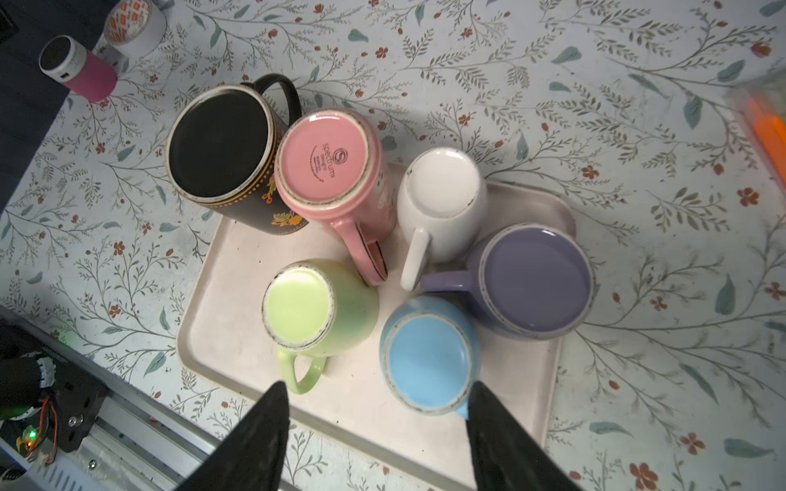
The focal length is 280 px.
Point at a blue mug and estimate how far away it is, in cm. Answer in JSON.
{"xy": [430, 346], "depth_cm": 17.5}
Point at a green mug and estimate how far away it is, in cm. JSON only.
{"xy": [320, 305], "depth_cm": 19.4}
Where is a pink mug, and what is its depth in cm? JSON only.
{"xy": [331, 166], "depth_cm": 20.7}
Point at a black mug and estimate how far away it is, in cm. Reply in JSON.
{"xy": [227, 128], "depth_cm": 23.4}
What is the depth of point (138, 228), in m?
0.37
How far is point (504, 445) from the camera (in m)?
0.07
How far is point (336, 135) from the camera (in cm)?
20.9
